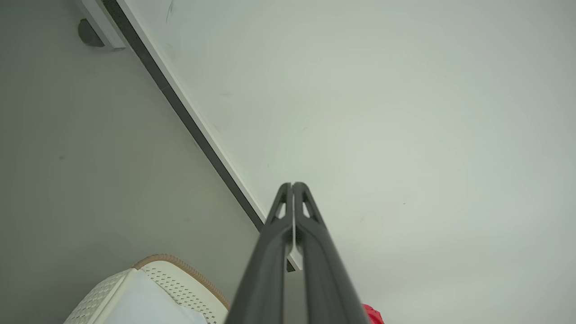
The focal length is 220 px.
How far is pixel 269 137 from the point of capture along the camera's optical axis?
744 millimetres

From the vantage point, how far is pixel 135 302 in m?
0.384

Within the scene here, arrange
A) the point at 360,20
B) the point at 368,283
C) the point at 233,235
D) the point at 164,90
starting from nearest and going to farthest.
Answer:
1. the point at 360,20
2. the point at 164,90
3. the point at 233,235
4. the point at 368,283

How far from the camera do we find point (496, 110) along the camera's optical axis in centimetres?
60.3

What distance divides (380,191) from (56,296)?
2.829 feet

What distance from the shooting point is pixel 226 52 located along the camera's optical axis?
0.628 metres

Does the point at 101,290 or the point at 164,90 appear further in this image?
the point at 164,90

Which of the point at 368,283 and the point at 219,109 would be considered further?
the point at 368,283

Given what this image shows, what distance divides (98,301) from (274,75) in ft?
2.053

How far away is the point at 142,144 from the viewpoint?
0.585m

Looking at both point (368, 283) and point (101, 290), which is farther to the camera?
point (368, 283)

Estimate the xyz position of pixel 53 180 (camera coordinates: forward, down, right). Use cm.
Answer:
(38.4, 1.6, -43.8)

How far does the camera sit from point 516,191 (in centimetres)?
71.2

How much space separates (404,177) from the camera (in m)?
0.750

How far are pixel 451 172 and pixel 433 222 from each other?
217mm

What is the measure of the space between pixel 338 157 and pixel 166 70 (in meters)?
0.612

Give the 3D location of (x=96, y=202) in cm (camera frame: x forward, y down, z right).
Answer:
(43.9, 6.3, -40.0)

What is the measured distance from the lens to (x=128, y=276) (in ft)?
1.038

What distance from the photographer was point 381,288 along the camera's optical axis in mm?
1048

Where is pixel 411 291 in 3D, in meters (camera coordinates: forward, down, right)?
(1.029, 0.573, 0.592)

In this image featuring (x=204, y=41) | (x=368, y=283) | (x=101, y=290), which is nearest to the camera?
(x=101, y=290)

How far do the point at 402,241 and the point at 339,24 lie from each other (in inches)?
32.25

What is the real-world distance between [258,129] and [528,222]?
103.9 cm
